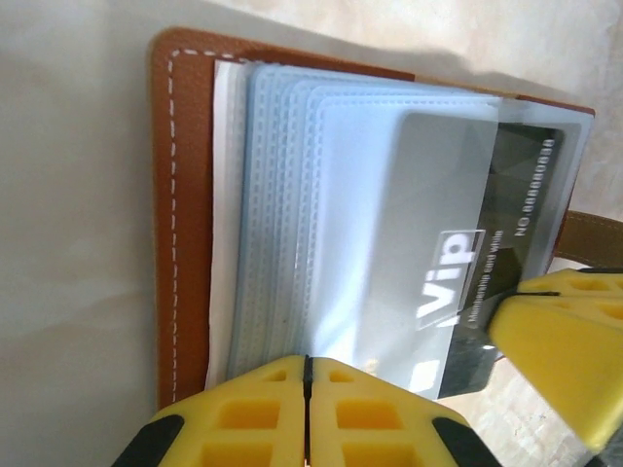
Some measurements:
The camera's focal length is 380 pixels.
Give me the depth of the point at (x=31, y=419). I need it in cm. 6.7 centimeters
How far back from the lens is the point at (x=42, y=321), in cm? 6.3 centimeters
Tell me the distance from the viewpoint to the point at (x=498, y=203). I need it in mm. 106 millimeters
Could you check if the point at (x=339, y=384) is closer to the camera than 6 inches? Yes
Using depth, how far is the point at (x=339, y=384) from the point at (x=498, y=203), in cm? 6.8 centimeters
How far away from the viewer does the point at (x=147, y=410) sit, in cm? 8.0 centimeters
